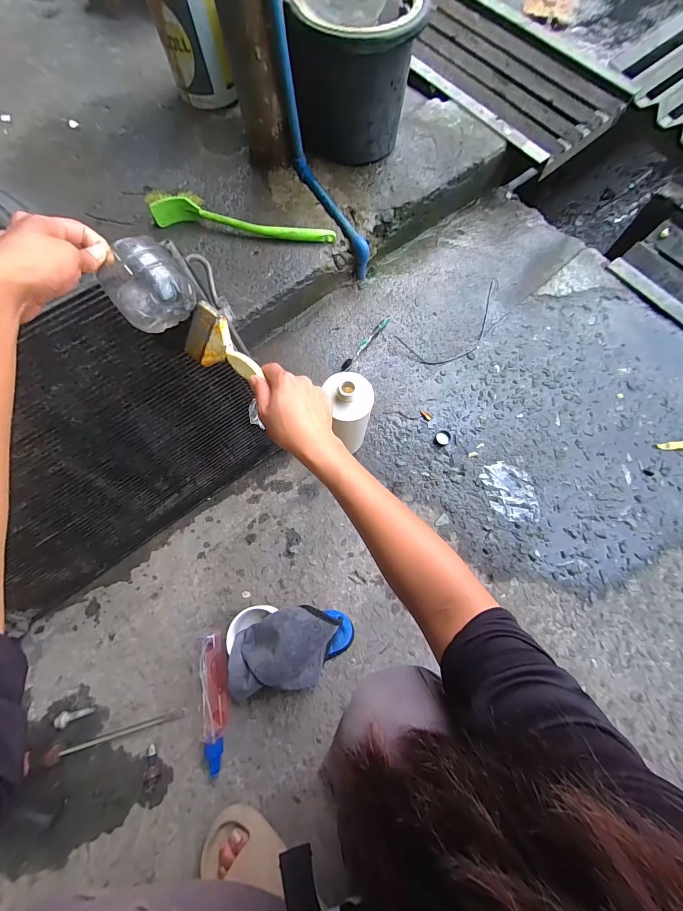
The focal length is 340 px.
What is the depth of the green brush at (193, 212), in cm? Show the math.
Edge pixels: (149, 212), (334, 231)
True span parallel to the image plane ≈ 38.2 cm
Span in the image = √((334 − 149)² + (231 − 212)²) = 186 px
Distance from the camera = focal length × true span / span in the image = 340 × 38.2 / 186 = 69.8 cm
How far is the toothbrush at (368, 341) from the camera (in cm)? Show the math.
Edge pixels: (389, 318), (341, 370)
True span parallel to the image plane ≈ 15.5 cm
Span in the image = √((389 − 341)² + (370 − 318)²) = 71 px
Distance from the camera = focal length × true span / span in the image = 340 × 15.5 / 71 = 74.2 cm
